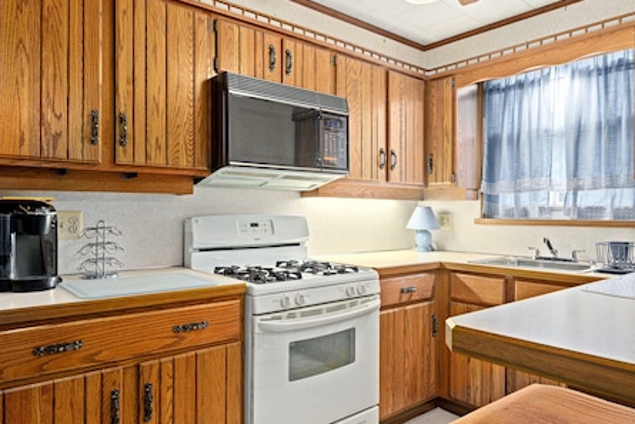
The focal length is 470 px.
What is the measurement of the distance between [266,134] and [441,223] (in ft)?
5.97

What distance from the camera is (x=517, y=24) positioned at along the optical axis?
3132mm

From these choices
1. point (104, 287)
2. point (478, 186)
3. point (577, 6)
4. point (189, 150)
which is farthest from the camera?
point (478, 186)

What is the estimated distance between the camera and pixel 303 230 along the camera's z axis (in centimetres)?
285

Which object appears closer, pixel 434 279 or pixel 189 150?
pixel 189 150

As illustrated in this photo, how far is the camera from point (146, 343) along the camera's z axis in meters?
1.71

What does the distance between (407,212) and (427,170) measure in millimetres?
419

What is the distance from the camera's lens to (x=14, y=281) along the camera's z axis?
169cm

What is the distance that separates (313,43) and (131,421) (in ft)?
6.86

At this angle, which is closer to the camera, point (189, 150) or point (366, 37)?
point (189, 150)

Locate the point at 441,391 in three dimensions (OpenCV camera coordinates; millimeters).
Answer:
(757, 1097, 2888)

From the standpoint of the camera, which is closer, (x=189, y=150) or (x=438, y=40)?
(x=189, y=150)

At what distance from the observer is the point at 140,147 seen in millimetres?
2051

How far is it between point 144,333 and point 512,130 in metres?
2.71

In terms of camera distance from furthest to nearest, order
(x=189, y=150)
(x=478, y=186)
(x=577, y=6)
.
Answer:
(x=478, y=186), (x=577, y=6), (x=189, y=150)

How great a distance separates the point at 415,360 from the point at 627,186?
160 cm

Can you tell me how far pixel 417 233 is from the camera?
3.50 meters

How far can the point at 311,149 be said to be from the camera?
99.7 inches

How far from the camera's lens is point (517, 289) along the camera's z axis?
8.25 ft

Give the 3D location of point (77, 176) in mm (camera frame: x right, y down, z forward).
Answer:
(-1049, -156, 2041)

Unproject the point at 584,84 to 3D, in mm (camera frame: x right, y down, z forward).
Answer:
(1645, -784, 2928)

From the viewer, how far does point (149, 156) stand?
6.81ft

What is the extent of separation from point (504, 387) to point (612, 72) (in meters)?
1.93
